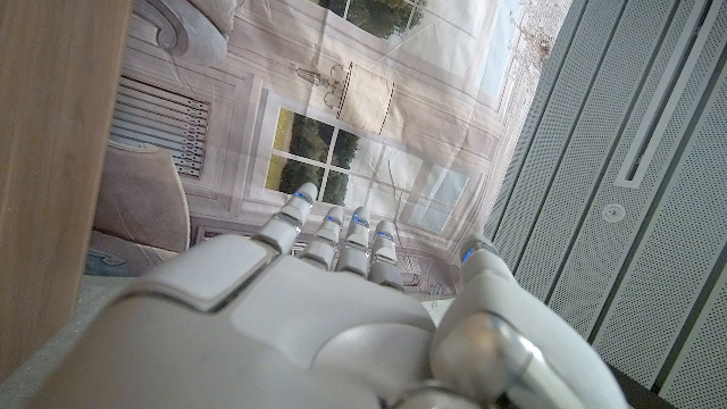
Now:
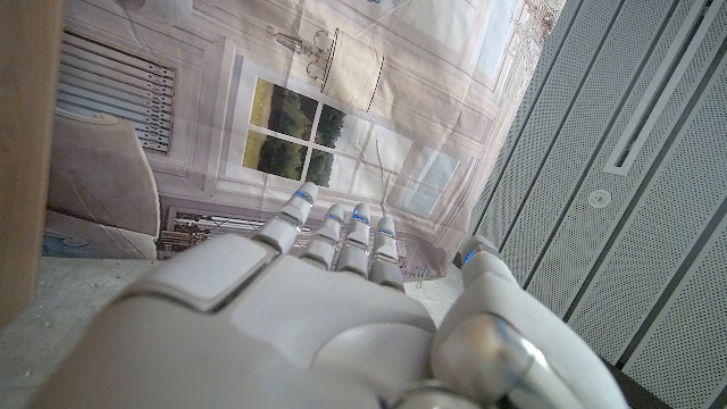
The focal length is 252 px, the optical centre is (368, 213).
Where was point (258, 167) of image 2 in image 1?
[279, 188]
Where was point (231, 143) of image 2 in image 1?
[255, 167]
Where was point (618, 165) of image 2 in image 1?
[629, 178]
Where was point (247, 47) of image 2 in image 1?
[271, 81]
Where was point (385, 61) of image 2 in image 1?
[395, 89]
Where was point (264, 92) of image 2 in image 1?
[286, 120]
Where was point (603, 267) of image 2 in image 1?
[625, 283]
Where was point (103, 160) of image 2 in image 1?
[144, 185]
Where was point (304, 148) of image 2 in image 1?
[322, 169]
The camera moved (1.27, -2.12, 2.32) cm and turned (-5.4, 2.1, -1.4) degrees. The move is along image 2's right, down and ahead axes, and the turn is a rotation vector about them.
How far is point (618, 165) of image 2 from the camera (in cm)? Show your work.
In image 1: (629, 178)
Lens distortion: small
Without the rotation = (629, 178) rotated by (5.4, -2.1, 1.4) degrees = (616, 161)
Parallax in y = 161 − 165 = -4 px, too small to triangulate
Depth by eye ≈ 105.3 cm
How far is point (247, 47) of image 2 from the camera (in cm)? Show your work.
In image 1: (271, 81)
Lens distortion: small, but non-square pixels can throw off triangulation
Depth by eye ≈ 45.3 cm
